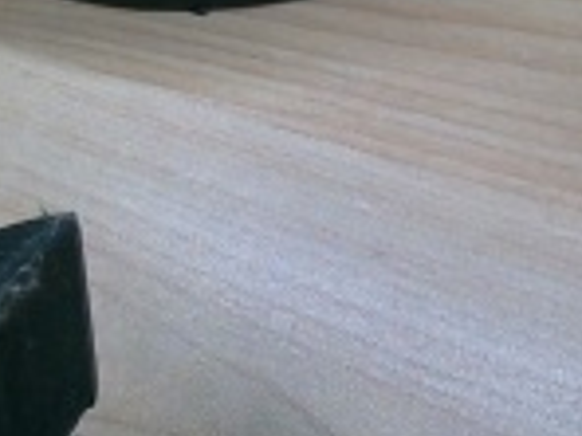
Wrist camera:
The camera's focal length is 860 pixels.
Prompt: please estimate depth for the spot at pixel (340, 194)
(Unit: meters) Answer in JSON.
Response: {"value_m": 0.137}

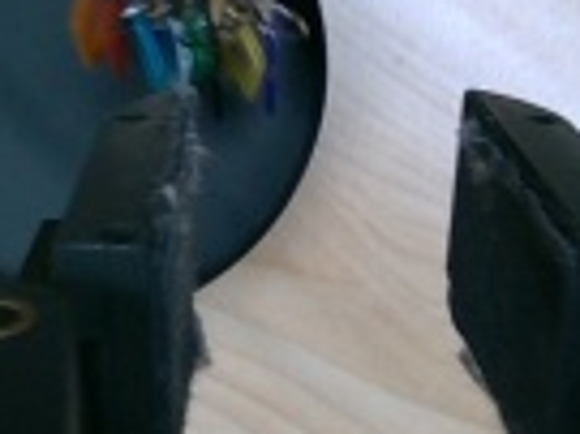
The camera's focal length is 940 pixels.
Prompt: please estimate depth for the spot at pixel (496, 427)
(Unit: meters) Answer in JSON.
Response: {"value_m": 0.315}

